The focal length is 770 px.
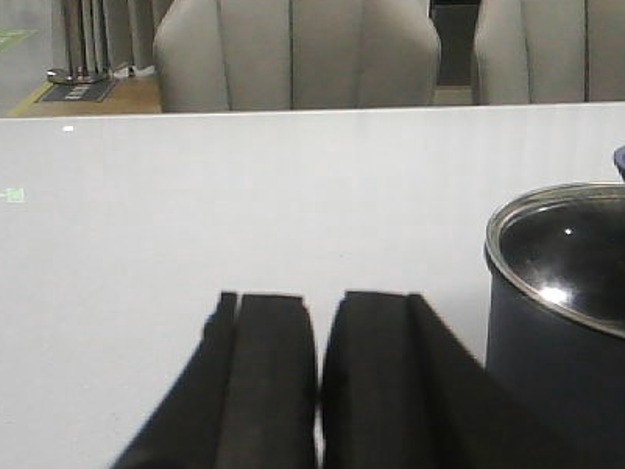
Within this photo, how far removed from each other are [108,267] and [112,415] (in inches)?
6.64

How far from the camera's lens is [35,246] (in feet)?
1.947

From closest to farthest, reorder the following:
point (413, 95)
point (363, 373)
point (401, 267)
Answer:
point (363, 373)
point (401, 267)
point (413, 95)

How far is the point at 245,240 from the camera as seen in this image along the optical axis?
60.4cm

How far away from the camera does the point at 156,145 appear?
31.61 inches

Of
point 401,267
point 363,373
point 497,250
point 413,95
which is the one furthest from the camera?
point 413,95

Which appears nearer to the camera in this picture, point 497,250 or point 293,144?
point 497,250

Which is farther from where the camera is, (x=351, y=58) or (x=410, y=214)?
(x=351, y=58)

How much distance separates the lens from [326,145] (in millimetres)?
808

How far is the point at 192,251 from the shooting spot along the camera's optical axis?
58.7 centimetres

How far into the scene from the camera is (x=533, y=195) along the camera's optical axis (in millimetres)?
444

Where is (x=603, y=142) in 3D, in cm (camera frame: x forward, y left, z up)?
(81.8, -31.4, 9.9)

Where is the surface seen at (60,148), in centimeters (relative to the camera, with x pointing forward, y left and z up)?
(79.1, 25.9, 8.8)

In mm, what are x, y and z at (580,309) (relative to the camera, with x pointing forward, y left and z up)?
(333, -115, -32)

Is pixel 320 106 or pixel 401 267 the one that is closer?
pixel 401 267

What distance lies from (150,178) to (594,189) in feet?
1.374

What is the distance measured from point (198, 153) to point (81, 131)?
154mm

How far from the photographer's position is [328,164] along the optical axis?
2.477ft

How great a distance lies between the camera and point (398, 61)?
4.151ft

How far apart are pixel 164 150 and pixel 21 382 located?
0.386 m

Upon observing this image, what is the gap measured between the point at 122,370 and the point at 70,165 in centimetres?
34.9

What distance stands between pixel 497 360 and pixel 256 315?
0.998 feet

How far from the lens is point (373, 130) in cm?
85.8
